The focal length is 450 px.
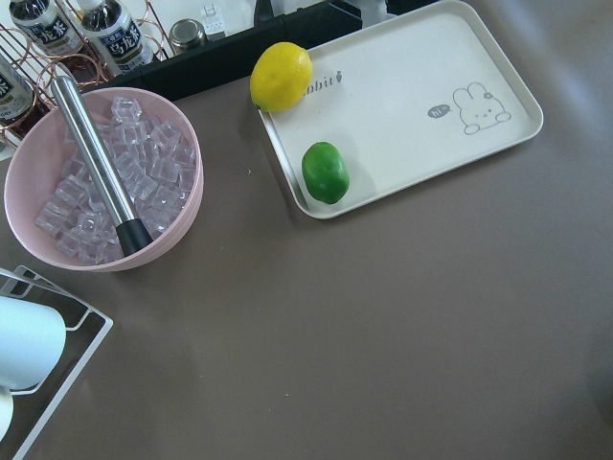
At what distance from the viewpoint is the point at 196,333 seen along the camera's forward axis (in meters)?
0.472

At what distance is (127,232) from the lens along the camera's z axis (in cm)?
42.0

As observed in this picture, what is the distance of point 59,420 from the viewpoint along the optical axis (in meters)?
0.453

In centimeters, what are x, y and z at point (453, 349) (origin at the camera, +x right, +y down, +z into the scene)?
(14.7, 11.7, 44.8)

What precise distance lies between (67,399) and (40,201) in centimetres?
20.8

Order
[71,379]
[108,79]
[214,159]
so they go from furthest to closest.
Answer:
[108,79] > [214,159] > [71,379]

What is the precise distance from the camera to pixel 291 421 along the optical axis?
1.436ft

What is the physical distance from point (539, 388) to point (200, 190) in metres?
0.386

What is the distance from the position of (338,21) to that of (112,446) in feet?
1.800

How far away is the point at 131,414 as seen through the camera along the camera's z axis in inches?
17.72

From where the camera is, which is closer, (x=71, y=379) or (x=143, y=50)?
(x=71, y=379)

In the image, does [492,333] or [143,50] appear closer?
[492,333]

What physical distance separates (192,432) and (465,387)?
0.273 meters

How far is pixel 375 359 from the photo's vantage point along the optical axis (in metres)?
0.451

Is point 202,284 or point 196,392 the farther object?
point 202,284

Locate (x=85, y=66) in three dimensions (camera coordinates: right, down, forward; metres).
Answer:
(-0.303, -0.228, 0.609)

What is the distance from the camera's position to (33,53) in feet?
2.016

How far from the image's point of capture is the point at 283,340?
46.3 cm

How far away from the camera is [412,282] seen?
47.3 cm

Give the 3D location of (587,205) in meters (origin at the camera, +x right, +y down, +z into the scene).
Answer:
(0.307, -0.030, 0.486)

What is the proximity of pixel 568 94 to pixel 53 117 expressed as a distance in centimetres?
58.5

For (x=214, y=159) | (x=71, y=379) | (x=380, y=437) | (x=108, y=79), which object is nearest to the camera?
(x=380, y=437)

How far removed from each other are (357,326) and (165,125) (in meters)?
0.295
